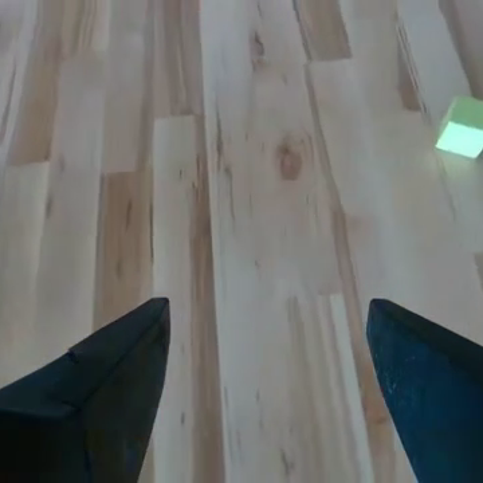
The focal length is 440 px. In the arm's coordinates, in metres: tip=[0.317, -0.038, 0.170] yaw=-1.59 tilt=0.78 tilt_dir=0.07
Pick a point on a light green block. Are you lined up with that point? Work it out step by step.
Light green block: pixel (467, 129)
Where the gripper would land, going straight down: (280, 394)
Offset right in the picture ≈ 0.141 m
Offset up in the picture ≈ 0.175 m
Picture right, in the arm's axes = (cos(yaw), sin(yaw)) = (cos(-1.59), sin(-1.59)) = (-0.019, -1.000)
Picture up, in the arm's axes = (-sin(yaw), cos(yaw)) = (1.000, -0.019)
Move = offset right × picture right + offset up × picture up = 0.141 × (-0.019, -1.000) + 0.175 × (1.000, -0.019) = (0.172, -0.144) m
New position = tip + move = (0.317, -0.038) + (0.172, -0.144) = (0.489, -0.182) m
Distance to move = √(0.172² + (-0.144)²) = 0.224 m
Lined up (within 0.02 m)? 0.224 ≥ 0.02, so no
